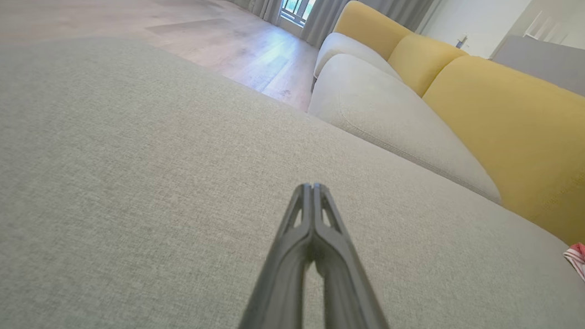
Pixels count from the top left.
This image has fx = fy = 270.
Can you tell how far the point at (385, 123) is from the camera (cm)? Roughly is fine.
69 centimetres
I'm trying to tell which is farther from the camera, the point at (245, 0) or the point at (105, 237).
the point at (245, 0)
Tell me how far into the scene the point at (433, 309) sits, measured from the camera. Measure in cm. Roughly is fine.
21 centimetres
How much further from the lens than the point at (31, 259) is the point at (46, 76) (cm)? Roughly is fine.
12 centimetres
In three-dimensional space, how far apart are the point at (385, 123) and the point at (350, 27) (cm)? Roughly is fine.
224 centimetres
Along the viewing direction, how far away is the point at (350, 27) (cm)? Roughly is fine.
255 centimetres
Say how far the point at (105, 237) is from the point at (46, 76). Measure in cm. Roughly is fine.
20 centimetres
